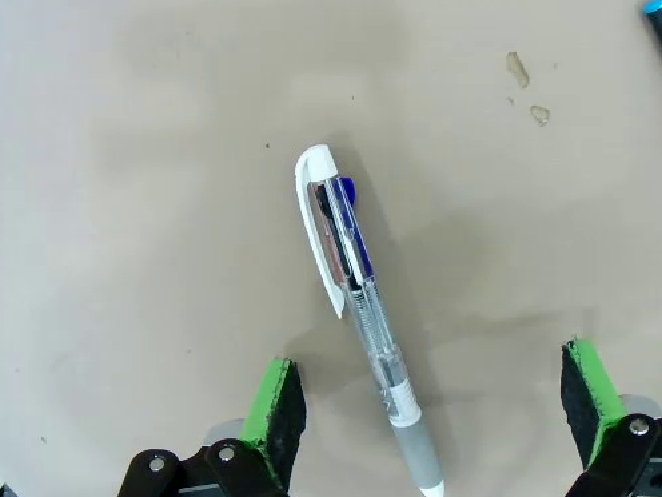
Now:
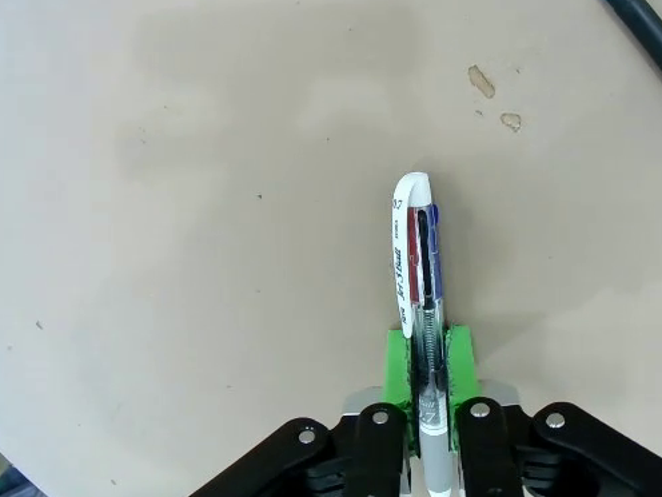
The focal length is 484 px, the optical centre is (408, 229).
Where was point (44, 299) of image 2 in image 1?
[9, 225]
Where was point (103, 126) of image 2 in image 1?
[115, 44]
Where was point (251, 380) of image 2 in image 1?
[217, 347]
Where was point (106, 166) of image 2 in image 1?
[108, 87]
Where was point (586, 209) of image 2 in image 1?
[595, 217]
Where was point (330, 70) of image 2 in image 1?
[369, 28]
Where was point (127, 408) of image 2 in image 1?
[75, 359]
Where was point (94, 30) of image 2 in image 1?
out of view
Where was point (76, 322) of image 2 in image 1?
[38, 256]
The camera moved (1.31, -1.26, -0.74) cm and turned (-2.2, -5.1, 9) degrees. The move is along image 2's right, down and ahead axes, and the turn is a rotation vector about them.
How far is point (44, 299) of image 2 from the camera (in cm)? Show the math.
Match in image 1: (9, 225)
Lens distortion: too large to triangulate
Estimated depth ≈ 15.0 cm
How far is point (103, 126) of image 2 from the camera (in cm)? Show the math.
Match in image 1: (115, 44)
Lens distortion: too large to triangulate
Estimated depth ≈ 12.8 cm
